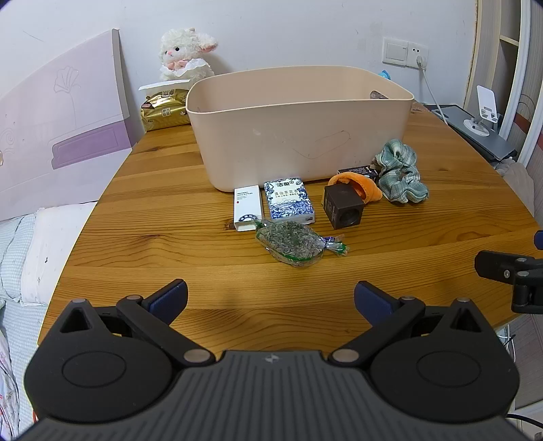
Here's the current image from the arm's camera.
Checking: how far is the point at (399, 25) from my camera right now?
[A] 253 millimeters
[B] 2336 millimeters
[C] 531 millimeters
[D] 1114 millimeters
C
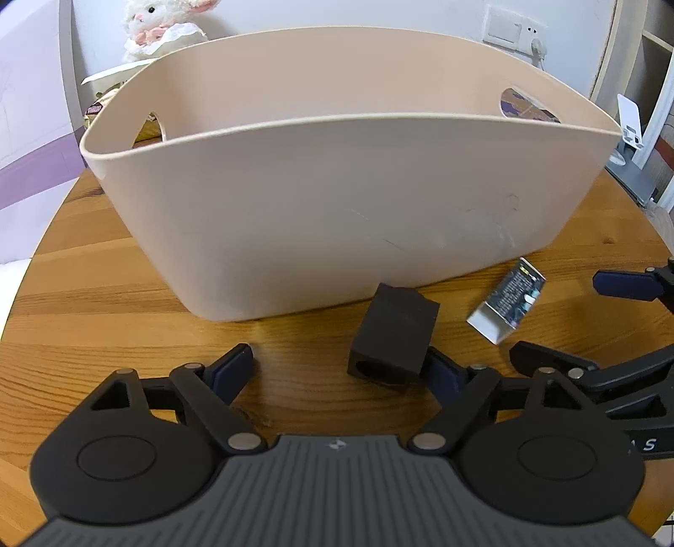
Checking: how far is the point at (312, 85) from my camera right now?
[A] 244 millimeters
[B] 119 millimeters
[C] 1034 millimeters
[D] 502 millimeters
A
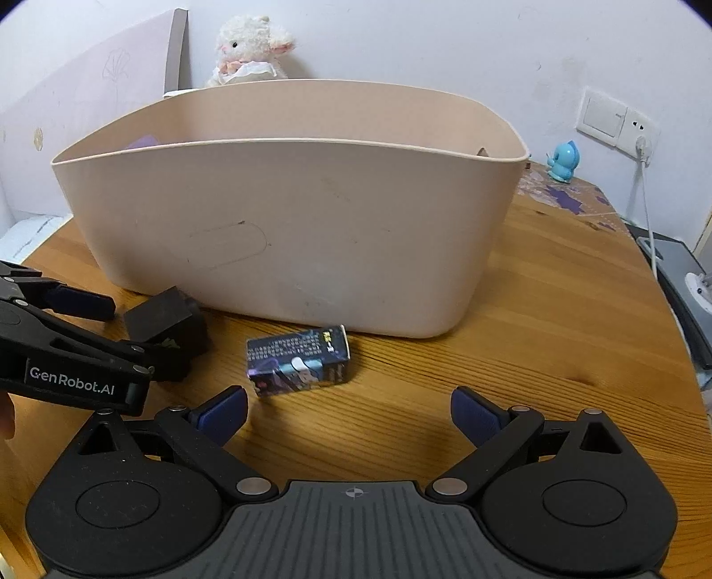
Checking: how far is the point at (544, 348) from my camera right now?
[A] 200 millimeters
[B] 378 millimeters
A
